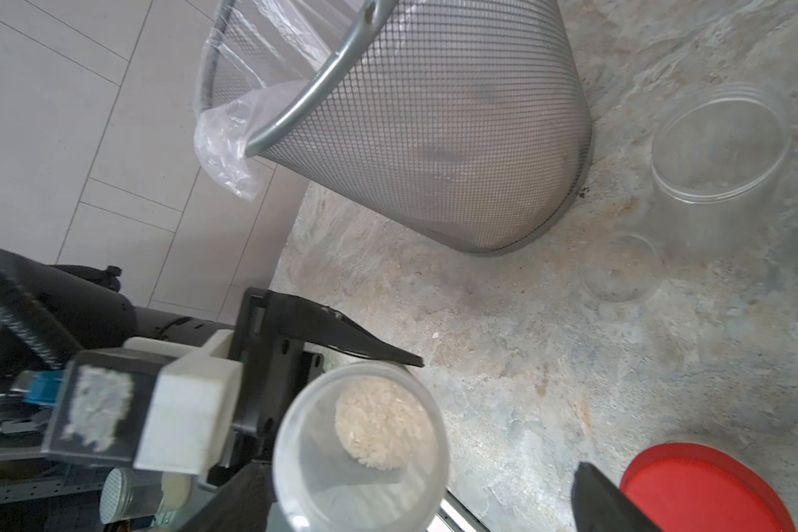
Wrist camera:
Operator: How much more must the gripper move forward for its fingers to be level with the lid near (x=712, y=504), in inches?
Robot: 1.6 in in the pointing direction.
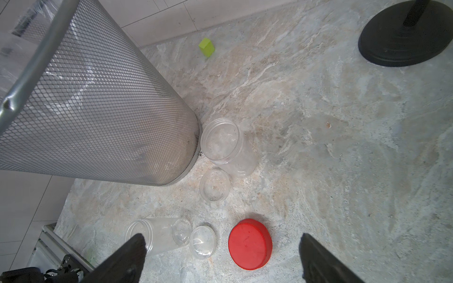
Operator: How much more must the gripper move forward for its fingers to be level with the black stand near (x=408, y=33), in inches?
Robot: 9.7 in in the pointing direction.
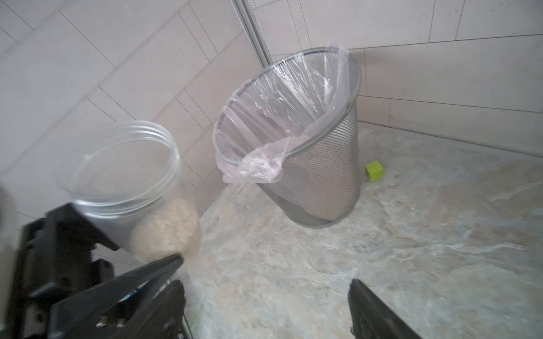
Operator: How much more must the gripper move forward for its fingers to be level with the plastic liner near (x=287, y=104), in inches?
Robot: 15.4 in in the pointing direction.
